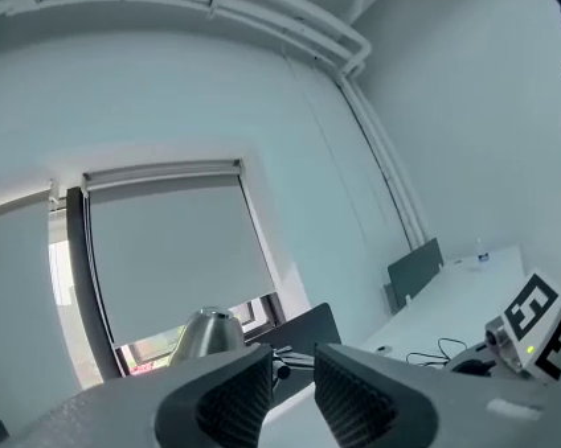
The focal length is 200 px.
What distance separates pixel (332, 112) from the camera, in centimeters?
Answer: 144.6
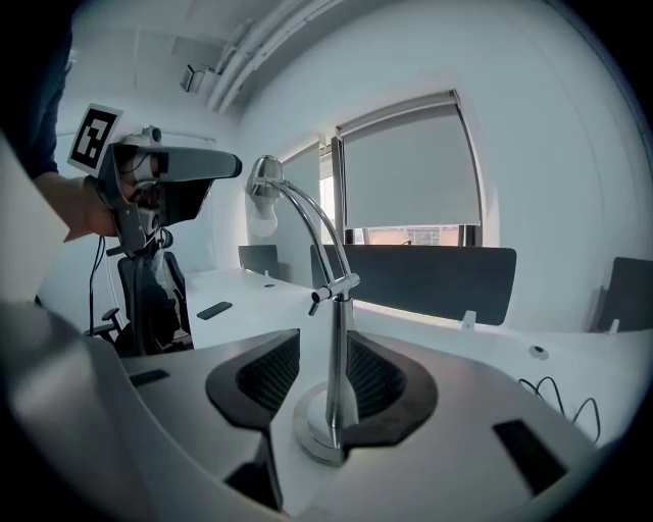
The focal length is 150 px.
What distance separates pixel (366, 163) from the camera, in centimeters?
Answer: 79.7
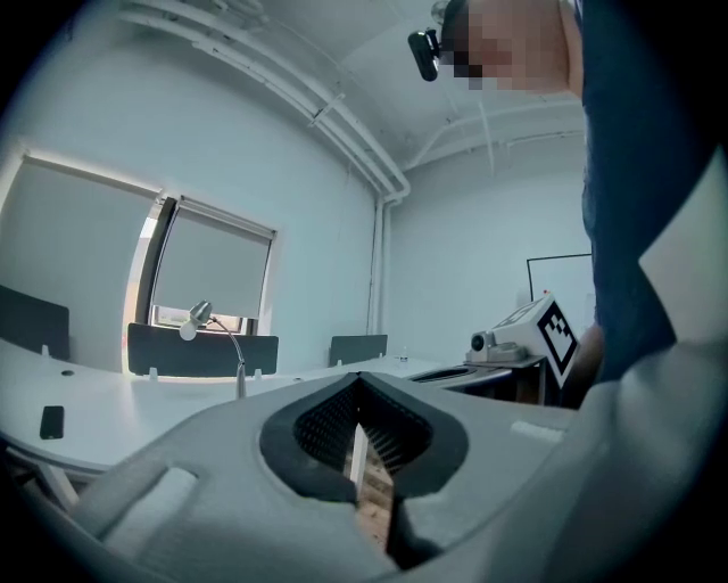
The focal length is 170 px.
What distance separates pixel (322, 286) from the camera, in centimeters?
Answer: 141.4
